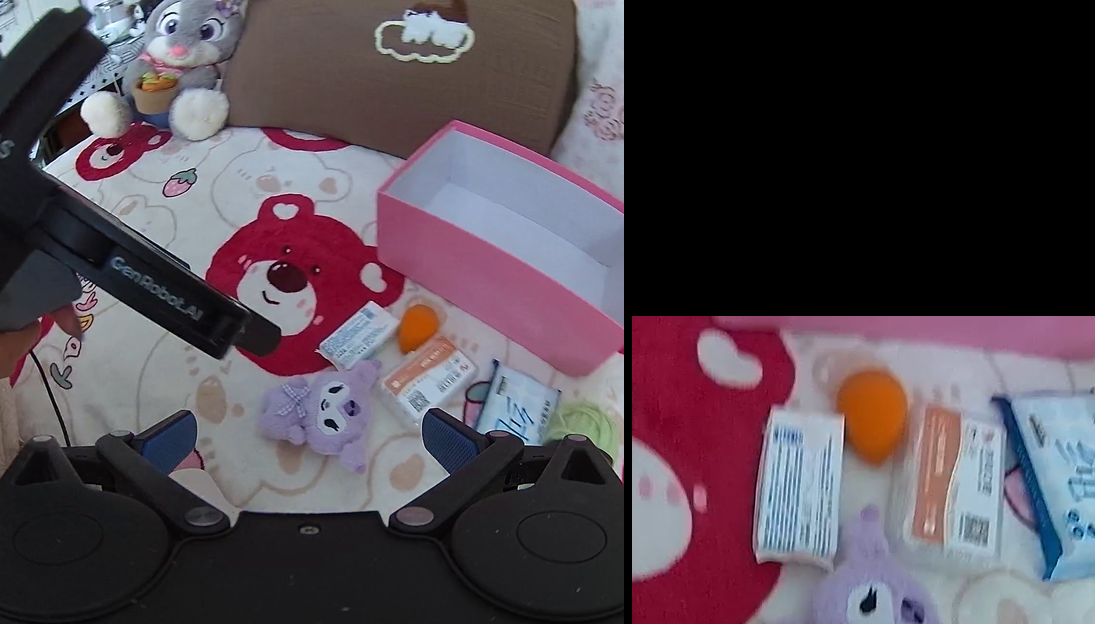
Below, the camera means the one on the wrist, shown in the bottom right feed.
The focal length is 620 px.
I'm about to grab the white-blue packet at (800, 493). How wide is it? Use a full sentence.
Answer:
The white-blue packet at (800, 493) is approximately 4.3 centimeters in width.
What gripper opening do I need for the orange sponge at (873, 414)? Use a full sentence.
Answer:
The real width of the orange sponge at (873, 414) is roughly 3.7 centimeters.
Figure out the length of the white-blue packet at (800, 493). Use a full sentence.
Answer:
The object referred to as the white-blue packet at (800, 493) is roughly 8.1 centimeters long.
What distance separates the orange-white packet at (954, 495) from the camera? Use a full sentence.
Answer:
The depth of the orange-white packet at (954, 495) is 31.9 centimeters.
